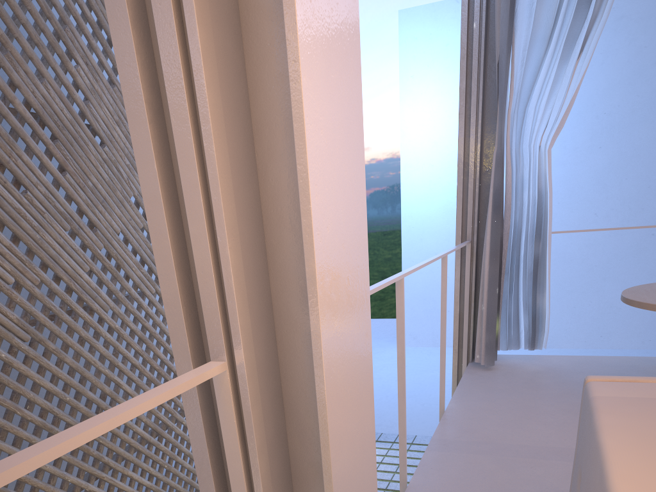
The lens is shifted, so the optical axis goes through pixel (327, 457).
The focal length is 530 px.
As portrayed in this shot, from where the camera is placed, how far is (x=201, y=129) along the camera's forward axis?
0.42 meters

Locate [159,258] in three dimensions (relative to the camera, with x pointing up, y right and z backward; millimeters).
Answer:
(181, -153, -478)

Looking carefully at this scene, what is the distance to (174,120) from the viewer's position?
42cm

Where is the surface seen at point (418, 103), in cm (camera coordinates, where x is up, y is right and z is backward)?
(487, 124, -724)

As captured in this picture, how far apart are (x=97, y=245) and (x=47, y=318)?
46 cm

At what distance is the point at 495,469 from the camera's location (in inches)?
52.1

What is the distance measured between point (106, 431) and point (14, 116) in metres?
2.30

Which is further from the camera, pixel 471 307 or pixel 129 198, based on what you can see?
pixel 129 198

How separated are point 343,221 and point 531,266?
1.81 m

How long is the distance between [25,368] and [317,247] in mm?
2028

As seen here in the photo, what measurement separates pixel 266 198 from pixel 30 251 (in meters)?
2.11

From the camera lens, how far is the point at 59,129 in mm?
2207

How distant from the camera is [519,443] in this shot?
146cm

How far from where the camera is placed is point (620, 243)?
279 inches

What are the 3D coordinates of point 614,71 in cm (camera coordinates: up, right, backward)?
(469, 348, -639)

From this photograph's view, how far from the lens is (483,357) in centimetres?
211

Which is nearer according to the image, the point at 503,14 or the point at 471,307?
the point at 503,14

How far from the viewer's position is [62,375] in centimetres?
227

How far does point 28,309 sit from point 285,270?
1982 mm

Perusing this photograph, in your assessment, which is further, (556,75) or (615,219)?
(615,219)

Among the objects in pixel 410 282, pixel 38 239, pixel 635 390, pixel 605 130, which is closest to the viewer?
pixel 635 390

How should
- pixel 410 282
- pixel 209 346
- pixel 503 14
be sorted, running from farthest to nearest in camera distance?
pixel 410 282 → pixel 503 14 → pixel 209 346

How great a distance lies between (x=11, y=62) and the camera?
1.97 m
